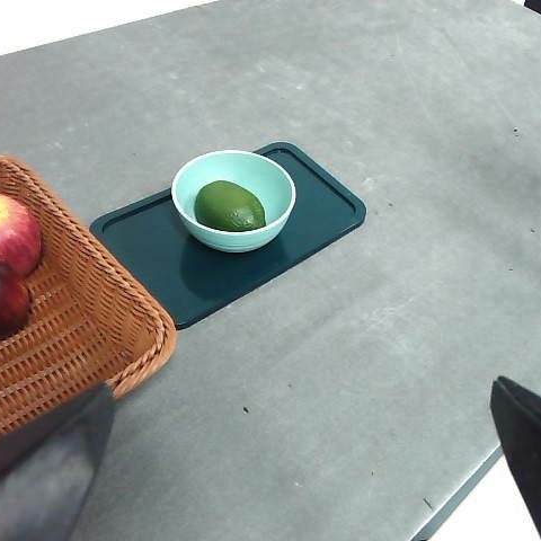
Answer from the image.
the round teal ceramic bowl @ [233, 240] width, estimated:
0.118 m
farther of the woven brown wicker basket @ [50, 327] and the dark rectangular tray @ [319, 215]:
The dark rectangular tray
